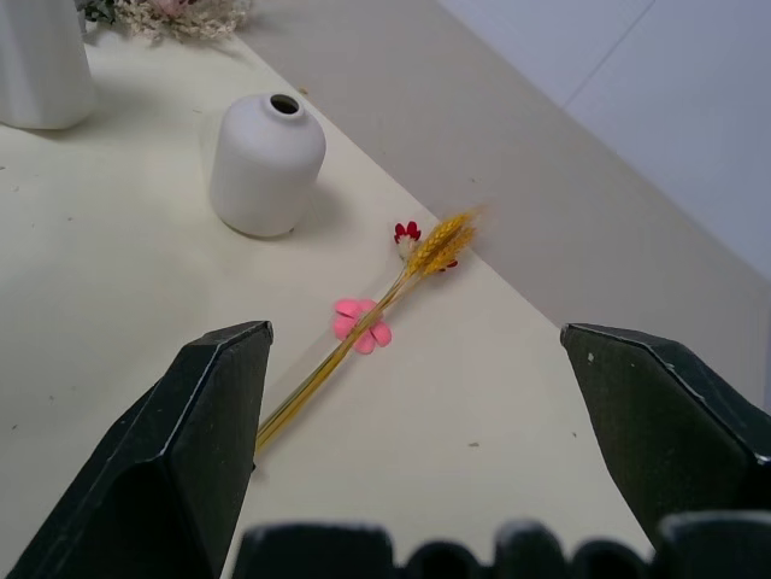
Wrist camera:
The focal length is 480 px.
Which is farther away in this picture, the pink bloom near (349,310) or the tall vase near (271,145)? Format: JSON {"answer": "pink bloom"}
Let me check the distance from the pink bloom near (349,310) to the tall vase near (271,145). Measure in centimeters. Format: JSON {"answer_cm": 12.7}
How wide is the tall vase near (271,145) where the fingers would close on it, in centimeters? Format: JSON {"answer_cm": 6.9}
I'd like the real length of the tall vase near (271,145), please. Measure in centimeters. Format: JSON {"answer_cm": 9.8}
